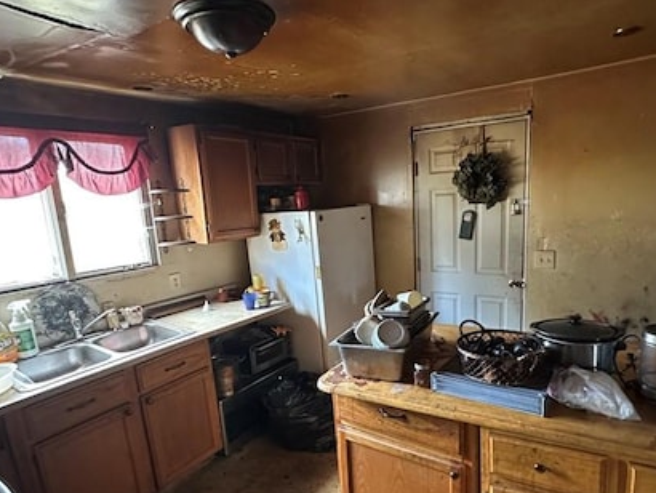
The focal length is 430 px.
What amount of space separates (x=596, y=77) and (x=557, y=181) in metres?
0.62

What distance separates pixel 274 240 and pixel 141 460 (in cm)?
157

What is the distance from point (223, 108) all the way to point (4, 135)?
1323 mm

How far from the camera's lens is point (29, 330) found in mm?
2295

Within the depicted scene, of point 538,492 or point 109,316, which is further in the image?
point 109,316

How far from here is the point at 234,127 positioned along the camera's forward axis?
10.2ft

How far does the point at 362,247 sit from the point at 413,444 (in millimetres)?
2054

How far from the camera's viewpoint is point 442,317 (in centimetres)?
335

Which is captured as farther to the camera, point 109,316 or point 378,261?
point 378,261

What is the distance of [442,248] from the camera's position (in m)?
3.25

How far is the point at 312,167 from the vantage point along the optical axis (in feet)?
12.1

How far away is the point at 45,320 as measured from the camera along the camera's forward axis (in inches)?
95.3

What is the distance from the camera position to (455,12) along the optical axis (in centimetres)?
163

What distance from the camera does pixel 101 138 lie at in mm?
2692

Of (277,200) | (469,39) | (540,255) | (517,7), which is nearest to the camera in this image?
(517,7)

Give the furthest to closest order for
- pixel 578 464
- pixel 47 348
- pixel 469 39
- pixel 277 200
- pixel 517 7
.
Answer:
pixel 277 200 > pixel 47 348 > pixel 469 39 > pixel 517 7 > pixel 578 464

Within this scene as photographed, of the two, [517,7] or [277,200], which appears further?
[277,200]

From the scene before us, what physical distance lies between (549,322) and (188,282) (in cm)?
242

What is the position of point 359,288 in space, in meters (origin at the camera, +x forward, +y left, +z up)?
(3.35, -0.26, -0.34)

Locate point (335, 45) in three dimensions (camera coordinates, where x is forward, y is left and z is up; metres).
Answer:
(1.94, -0.04, 0.85)

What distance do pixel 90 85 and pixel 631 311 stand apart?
3377 millimetres

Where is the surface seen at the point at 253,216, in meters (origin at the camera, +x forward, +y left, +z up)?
(3.17, 0.51, 0.20)

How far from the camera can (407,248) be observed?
135 inches
